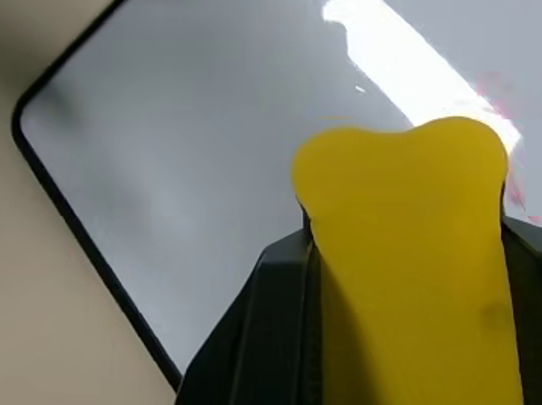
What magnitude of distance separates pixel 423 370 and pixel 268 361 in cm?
2.9

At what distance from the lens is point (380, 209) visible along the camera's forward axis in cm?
9.4

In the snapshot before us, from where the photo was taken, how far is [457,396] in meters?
0.08

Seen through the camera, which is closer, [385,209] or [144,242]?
[385,209]

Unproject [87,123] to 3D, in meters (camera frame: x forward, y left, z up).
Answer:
(0.206, 0.060, 0.026)

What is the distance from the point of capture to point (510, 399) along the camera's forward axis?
0.264ft

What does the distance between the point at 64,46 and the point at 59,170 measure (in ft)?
0.14

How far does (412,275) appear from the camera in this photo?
0.293 feet

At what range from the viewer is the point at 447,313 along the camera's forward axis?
8.6 cm

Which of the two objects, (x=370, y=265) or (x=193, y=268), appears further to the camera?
(x=193, y=268)

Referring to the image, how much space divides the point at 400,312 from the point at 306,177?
2.7 centimetres

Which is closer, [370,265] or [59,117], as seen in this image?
[370,265]

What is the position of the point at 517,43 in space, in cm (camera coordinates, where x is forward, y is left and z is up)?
(16.3, -7.0, 4.6)

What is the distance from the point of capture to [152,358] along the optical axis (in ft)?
0.60

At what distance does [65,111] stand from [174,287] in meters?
0.07

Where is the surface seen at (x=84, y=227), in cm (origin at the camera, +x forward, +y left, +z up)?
(19.8, 5.9, -0.8)

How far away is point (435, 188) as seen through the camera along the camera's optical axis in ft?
0.31

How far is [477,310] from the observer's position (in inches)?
3.38

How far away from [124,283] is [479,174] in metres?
0.13

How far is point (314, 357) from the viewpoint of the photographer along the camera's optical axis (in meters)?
0.08
